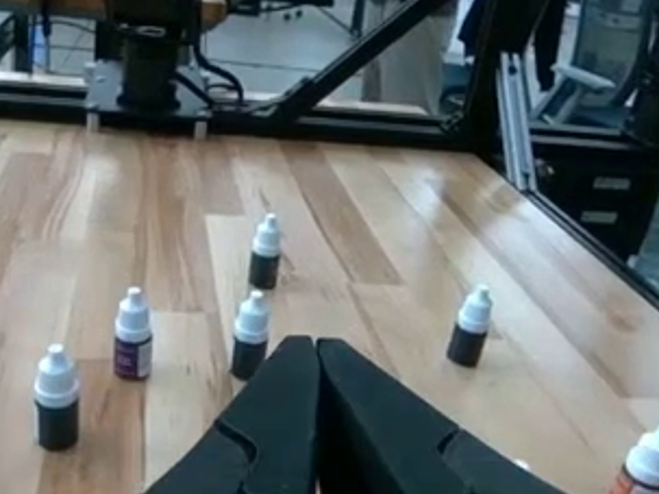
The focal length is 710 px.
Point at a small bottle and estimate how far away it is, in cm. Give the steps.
Location: (131, 323)
Edges: (132, 288), (132, 379)
Apparent size = 379 - 288 = 91 px
Real size ≈ 4.8 cm
Distance from the camera = focal length * real size / apparent size = 710 * 4.8 / 91 = 37.5 cm
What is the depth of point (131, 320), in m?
0.351
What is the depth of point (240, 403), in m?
0.081
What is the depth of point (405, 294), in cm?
47.6
